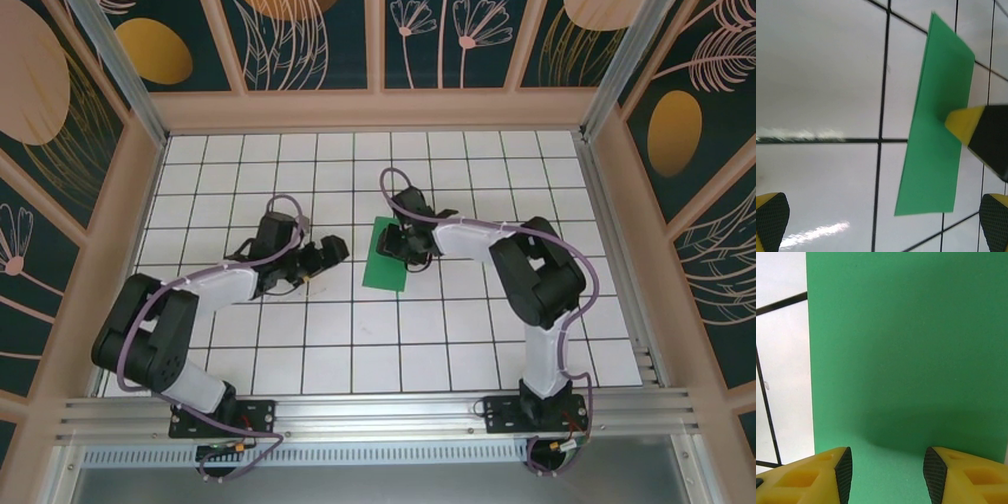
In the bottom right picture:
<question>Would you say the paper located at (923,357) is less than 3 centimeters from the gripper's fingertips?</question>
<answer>nope</answer>
